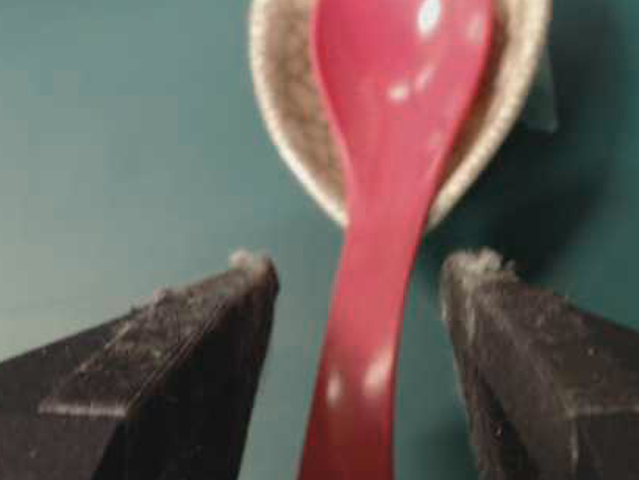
Operator: What's the camera depth reading for the spot at column 536, row 3? Reply in plain English.
Robot: Estimated at 200 millimetres.
Operator: Is the spot at column 414, row 214 less than 400 millimetres out from the lens?
Robot: yep
Operator: Which is closest to the camera between the spot at column 481, row 38 and the spot at column 100, row 311? Reply in plain English.
Robot: The spot at column 481, row 38 is in front.
